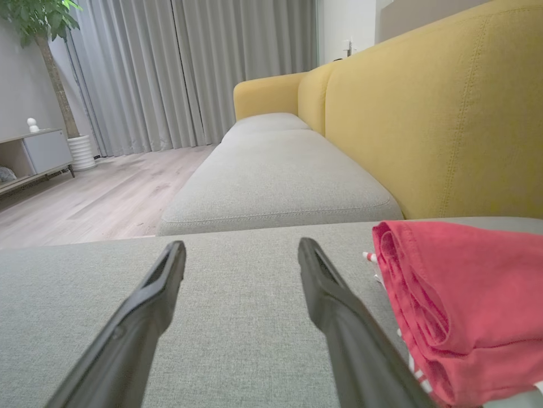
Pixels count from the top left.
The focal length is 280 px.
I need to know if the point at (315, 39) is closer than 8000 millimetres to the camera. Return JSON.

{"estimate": true}

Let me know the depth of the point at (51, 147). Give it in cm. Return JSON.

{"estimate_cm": 234.0}

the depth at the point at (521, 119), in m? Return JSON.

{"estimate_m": 0.480}

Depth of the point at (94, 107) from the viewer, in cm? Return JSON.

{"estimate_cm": 340.2}

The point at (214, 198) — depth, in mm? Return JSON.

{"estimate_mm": 647}

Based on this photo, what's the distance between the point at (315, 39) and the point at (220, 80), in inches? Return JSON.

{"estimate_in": 45.5}

